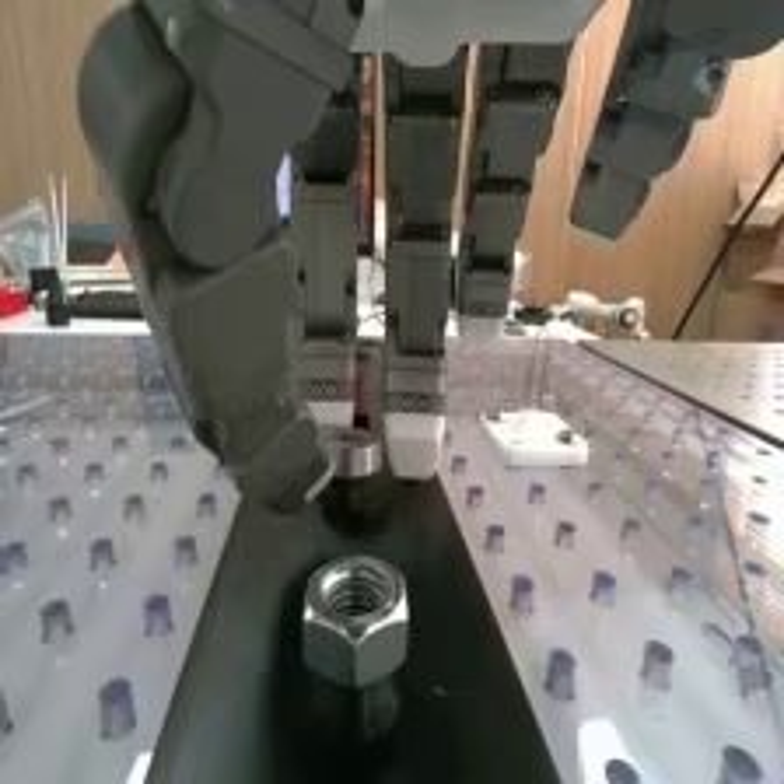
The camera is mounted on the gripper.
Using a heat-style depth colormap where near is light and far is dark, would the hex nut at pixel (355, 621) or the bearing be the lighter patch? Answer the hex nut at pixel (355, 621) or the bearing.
the hex nut
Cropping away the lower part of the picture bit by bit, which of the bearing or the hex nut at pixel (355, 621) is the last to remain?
the bearing
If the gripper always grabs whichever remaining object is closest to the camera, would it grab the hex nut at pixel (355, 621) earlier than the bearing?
yes
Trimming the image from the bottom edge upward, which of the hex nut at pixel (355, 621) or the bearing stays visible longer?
the bearing
